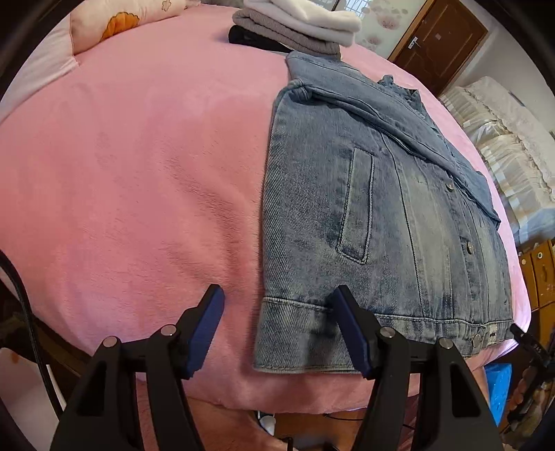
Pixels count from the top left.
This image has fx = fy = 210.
Give me the depth of the surface at <359, 195>. Round it. -> 17 cm
Would you say the surface at <119, 314> or the surface at <229, 157> is farther from the camera? -> the surface at <229, 157>
Using depth, how far is the surface at <176, 248> from the surface at <119, 314>? Round it. -> 5 cm
